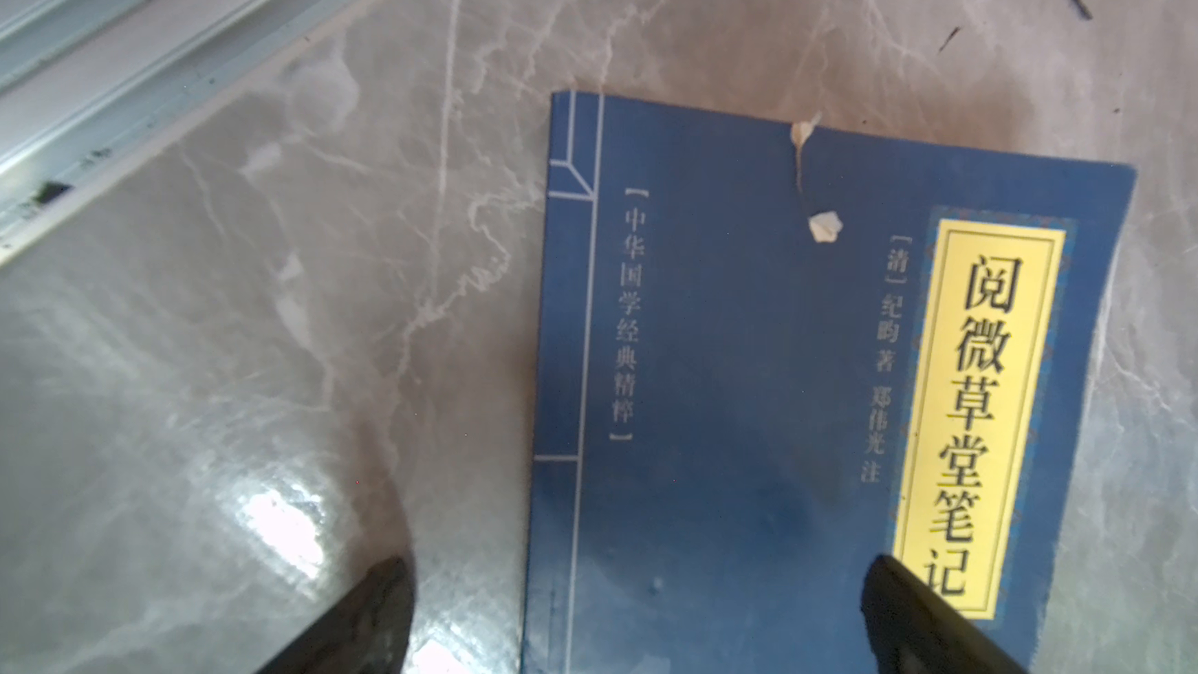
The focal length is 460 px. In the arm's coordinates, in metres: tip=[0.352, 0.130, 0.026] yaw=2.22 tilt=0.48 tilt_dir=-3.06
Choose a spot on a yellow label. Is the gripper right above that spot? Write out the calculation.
Yellow label: pixel (983, 401)
Going straight down, the gripper lands at: (632, 579)
Offset right in the image ~ 0.084 m
Offset up in the image ~ 0.032 m
Image right, in the arm's axes = (cos(yaw), sin(yaw)) = (cos(2.22), sin(2.22)) = (-0.605, 0.797)
Image up, in the arm's axes = (-sin(yaw), cos(yaw)) = (-0.797, -0.605)
Move = offset right * image right + offset up * image up = 0.084 * (-0.605, 0.797) + 0.032 * (-0.797, -0.605) = (-0.076, 0.048) m
New position = tip + move = (0.352, 0.130) + (-0.076, 0.048) = (0.276, 0.178) m
Distance to move = sqrt((-0.076)**2 + 0.048**2) = 0.090 m
Lined up (within 0.02 m)? 0.090 >= 0.02, so no
